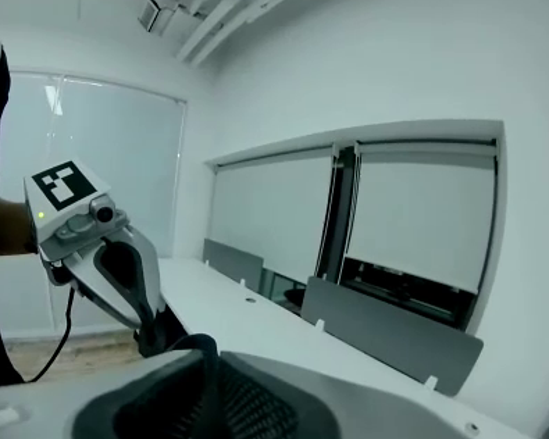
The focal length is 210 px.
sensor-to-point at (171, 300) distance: 1.00 m
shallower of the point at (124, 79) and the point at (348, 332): the point at (348, 332)
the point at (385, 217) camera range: 1.11 m
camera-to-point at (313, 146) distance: 1.40 m
